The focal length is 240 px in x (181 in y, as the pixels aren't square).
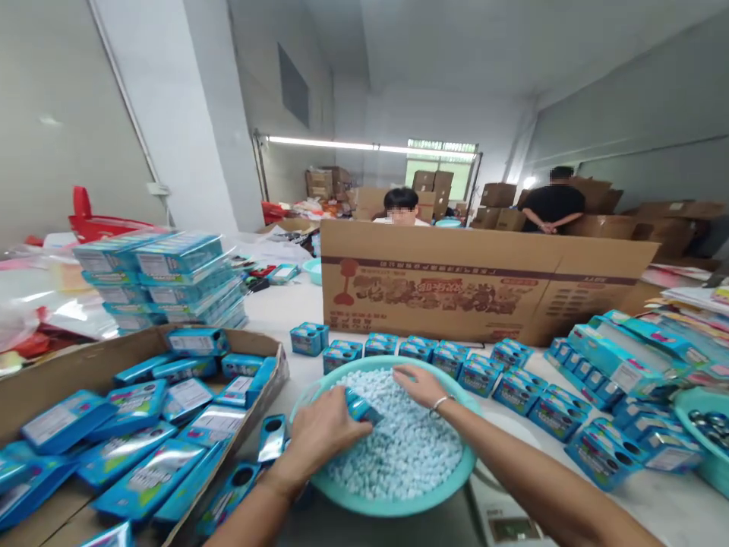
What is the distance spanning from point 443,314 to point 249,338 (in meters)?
0.55

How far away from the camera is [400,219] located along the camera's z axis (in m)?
1.25

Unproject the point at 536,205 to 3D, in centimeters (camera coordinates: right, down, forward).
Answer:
(204.9, -107.9, 257.5)

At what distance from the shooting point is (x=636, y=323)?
1.737 feet

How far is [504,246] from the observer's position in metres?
0.61

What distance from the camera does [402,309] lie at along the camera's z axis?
75.5 cm

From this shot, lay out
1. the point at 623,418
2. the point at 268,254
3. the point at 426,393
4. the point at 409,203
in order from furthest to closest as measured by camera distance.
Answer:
the point at 268,254 → the point at 409,203 → the point at 623,418 → the point at 426,393

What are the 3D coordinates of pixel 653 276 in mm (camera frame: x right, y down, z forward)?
(1229, 16, 838)

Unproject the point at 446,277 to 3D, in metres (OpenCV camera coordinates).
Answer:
(0.242, 0.014, 0.673)

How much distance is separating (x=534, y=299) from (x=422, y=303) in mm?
353

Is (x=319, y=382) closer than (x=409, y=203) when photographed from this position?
Yes

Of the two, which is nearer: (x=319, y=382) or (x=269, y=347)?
(x=319, y=382)

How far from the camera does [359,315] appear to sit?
805mm

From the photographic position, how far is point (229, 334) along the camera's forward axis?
2.077 ft

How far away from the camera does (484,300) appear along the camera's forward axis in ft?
2.29

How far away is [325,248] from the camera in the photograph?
2.266 ft

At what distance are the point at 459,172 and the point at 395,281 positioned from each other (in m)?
8.22

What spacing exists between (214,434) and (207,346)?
22.8 cm

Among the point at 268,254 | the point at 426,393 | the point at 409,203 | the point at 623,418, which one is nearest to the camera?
the point at 426,393

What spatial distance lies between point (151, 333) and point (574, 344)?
3.685ft

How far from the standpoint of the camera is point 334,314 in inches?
32.39

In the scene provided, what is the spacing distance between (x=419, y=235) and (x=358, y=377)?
0.48 m

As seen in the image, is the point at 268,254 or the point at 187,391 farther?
the point at 268,254
